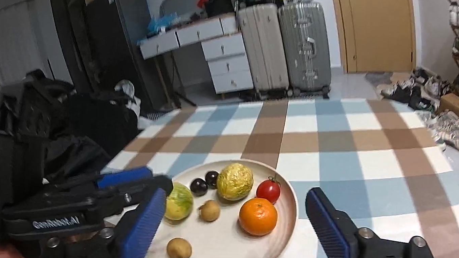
Toward the tomato @ (268, 189), the wrinkled yellow fruit @ (234, 180) needs a camera-frame move of 4cm right, 1cm down and 1cm back.
The displacement taking the tomato @ (268, 189) to the orange @ (257, 213), expressed in the camera's left/right, up/down and forward/back, is 2cm left, 2cm down and 3cm back.
